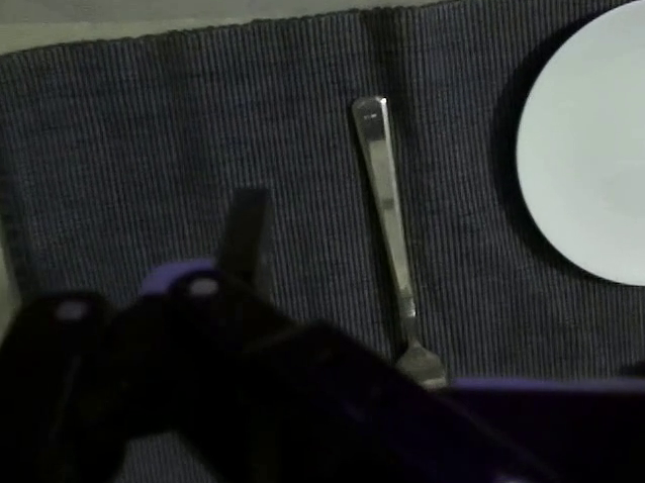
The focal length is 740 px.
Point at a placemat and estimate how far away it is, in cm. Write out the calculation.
Position in the image: (130, 125)
Opposite edges: (407, 7), (451, 373)
Span in pixels = √((451 − 407)² + (373 − 7)²) = 369 px
Actual span ≈ 18.3 cm
Depth = focal length × actual span / span in pixels = 740 × 18.3 / 369 = 36.7 cm
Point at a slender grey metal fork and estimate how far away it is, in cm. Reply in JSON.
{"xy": [377, 156], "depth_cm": 35.4}
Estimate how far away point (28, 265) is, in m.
0.364
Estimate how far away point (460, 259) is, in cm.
36.4
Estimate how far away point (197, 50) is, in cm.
34.2
